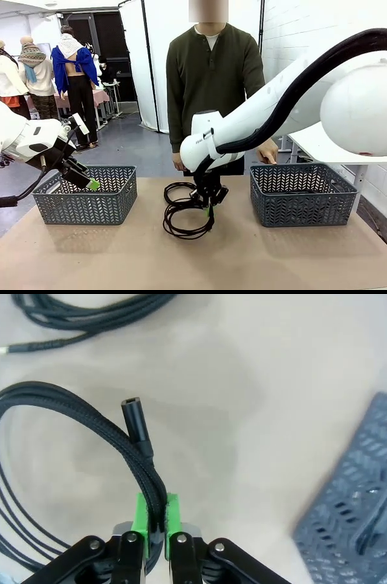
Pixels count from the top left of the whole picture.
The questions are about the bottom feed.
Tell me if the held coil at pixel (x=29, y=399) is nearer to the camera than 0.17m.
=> Yes
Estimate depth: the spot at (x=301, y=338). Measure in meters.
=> 0.164m
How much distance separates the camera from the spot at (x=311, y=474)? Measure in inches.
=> 8.5in
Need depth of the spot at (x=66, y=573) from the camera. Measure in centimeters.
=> 7.3cm
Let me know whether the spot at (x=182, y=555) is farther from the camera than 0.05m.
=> Yes
